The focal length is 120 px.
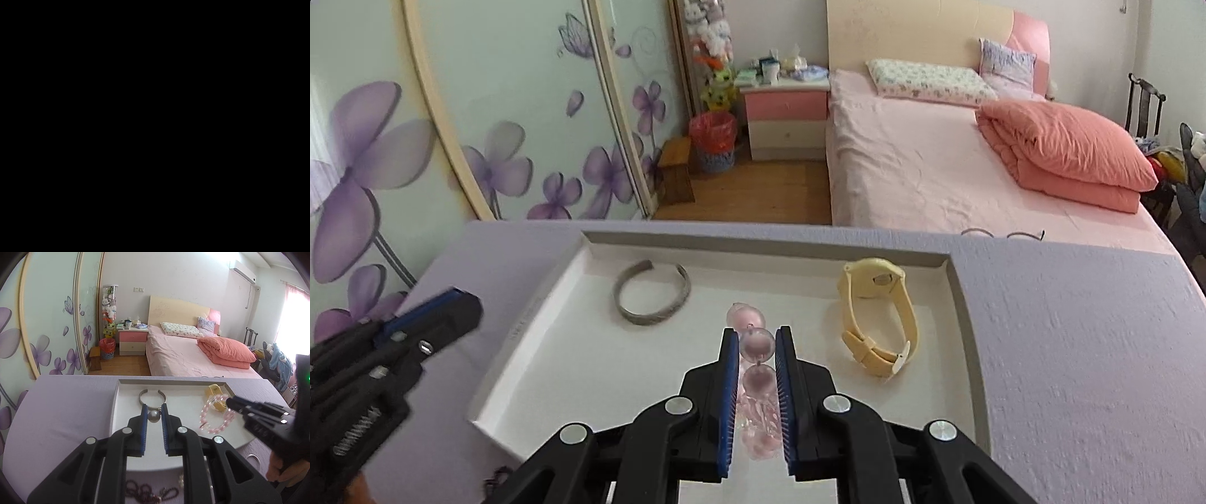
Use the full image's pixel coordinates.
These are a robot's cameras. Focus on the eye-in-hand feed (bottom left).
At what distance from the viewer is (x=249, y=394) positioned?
1.165 feet

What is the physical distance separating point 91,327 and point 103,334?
0.291 m

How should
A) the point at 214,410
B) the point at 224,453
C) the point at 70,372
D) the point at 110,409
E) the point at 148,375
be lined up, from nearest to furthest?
the point at 224,453 → the point at 110,409 → the point at 214,410 → the point at 70,372 → the point at 148,375

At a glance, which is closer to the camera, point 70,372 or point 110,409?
point 110,409

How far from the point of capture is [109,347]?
164.9cm

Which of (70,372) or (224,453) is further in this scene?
(70,372)

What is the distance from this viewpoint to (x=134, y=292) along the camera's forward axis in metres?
1.589

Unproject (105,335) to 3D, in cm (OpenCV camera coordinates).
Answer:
(-83.5, -73.1, 179.5)

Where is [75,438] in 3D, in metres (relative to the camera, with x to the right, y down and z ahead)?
(-0.157, 0.118, 0.174)

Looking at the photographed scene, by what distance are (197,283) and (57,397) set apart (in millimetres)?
2492

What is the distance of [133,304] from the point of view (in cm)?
170.7

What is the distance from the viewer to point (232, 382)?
0.402m

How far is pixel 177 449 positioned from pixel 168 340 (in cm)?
155.6

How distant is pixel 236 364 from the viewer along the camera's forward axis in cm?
117.6

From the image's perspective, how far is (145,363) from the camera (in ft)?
5.938

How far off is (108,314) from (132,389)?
1.762 meters

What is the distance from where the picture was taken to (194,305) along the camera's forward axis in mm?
1808
